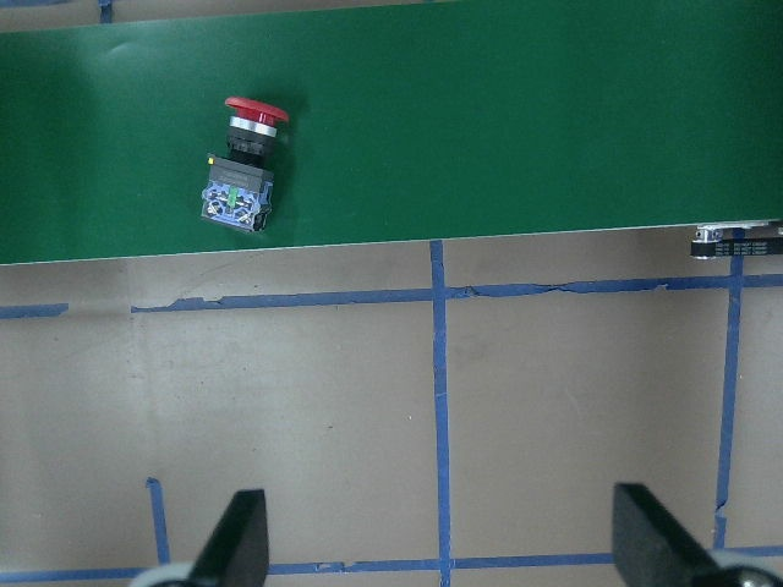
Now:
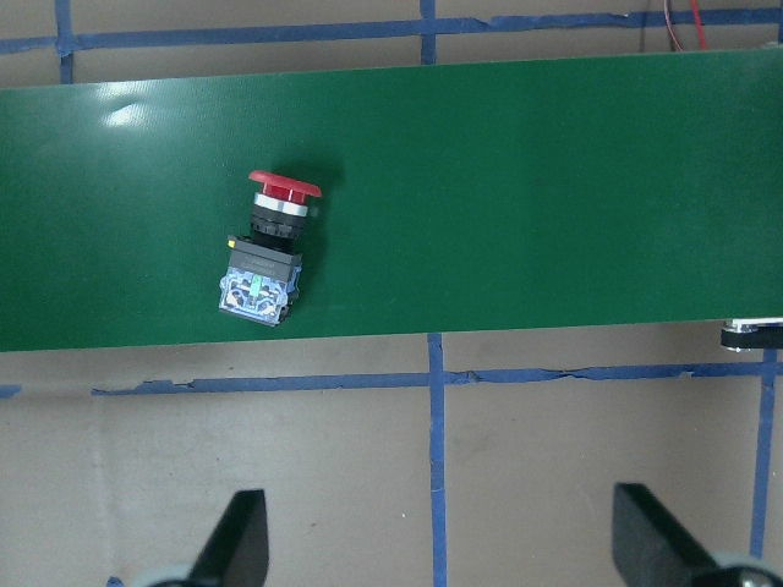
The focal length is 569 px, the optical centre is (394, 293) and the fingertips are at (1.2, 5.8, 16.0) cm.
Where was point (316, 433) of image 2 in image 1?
[331, 344]
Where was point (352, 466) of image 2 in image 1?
[364, 373]
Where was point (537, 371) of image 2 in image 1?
[528, 285]
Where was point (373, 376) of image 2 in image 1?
[382, 291]
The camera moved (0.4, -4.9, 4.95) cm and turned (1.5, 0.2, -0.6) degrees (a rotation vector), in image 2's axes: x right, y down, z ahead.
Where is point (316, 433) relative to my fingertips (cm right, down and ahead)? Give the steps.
Same point in image 1: (331, 344)
Lens distortion: small
Without the rotation = (331, 344) rotated by (-1.5, -0.2, 0.6) degrees = (328, 358)
Disparity in y = 358 - 433 = -75 px
Pixels from centre = 358 - 293 = 65 px
Depth = (focal length * move down - pixels from centre * move ahead) / disparity = (569 * (-4.9) - 65 * 4.95) / (-75) = (-2788.1 - 321.75) / (-75) = -3109.85 / (-75) = 41.5 cm
Right of the camera = (x - centre x) * depth / focal length = (316 - 394) * 41.5 / 569 = -5.7 cm
Down from the camera = (y - centre y) * depth / focal length = (433 - 293) * 41.5 / 569 = 10.2 cm
Offset = (right, down, depth) - fingertips = (-5.7, 10.2, 41.5) - (1.2, 5.8, 16.0) = (-6.9, 4.4, 25.5) cm
Would the fingertips close on that exact spot? no
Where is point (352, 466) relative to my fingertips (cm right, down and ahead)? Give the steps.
Same point in image 1: (364, 373)
Lens distortion: small
Without the rotation = (364, 373) rotated by (-1.5, -0.2, 0.6) degrees = (361, 388)
Disparity in y = 388 - 466 = -78 px
Pixels from centre = 388 - 293 = 95 px
Depth = (focal length * move down - pixels from centre * move ahead) / disparity = (569 * (-4.9) - 95 * 4.95) / (-78) = (-2788.1 - 470.25) / (-78) = -3258.35 / (-78) = 41.8 cm
Right of the camera = (x - centre x) * depth / focal length = (352 - 394) * 41.8 / 569 = -3.1 cm
Down from the camera = (y - centre y) * depth / focal length = (466 - 293) * 41.8 / 569 = 12.7 cm
Offset = (right, down, depth) - fingertips = (-3.1, 12.7, 41.8) - (1.2, 5.8, 16.0) = (-4.3, 6.9, 25.8) cm
Would the fingertips close on that exact spot? no
